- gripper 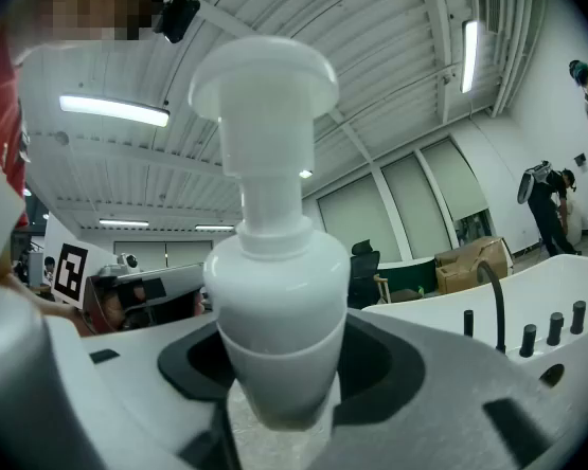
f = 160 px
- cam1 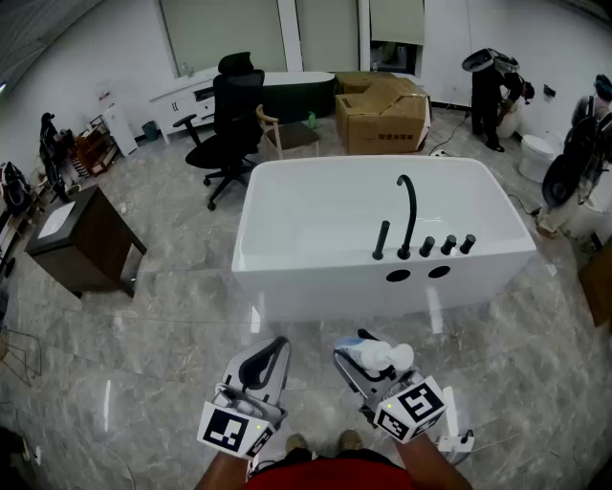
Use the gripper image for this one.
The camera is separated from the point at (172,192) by 288 cm.
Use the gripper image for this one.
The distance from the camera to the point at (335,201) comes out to 404 cm.
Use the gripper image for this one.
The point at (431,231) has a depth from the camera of 259 cm.
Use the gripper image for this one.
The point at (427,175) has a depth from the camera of 251 cm.
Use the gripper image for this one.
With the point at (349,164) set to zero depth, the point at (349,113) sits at -138 cm.
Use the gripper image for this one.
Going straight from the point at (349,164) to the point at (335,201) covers 100 cm.
